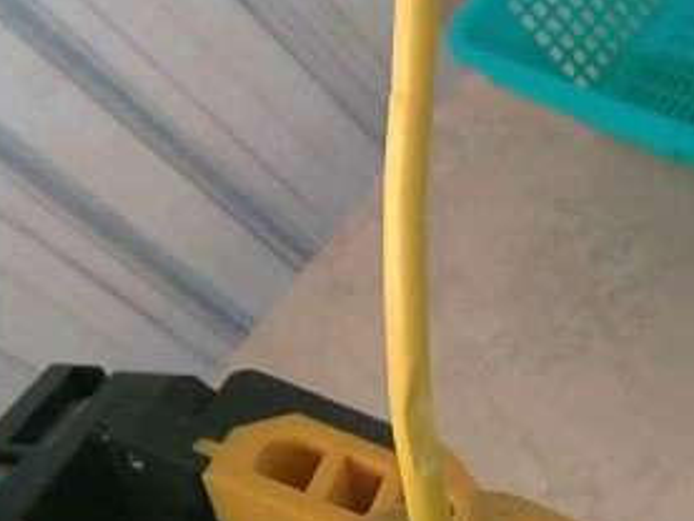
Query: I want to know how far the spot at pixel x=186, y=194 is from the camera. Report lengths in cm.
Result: Depth: 71.7 centimeters.
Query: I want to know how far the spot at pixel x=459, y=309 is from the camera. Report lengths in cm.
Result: Depth: 59.0 centimeters.
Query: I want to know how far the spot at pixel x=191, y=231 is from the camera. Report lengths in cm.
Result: Depth: 72.9 centimeters.
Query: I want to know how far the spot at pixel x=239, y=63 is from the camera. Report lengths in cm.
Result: Depth: 70.0 centimeters.
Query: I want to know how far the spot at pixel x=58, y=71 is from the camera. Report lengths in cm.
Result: Depth: 64.2 centimeters.
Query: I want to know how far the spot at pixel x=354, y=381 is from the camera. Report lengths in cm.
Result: Depth: 61.2 centimeters.
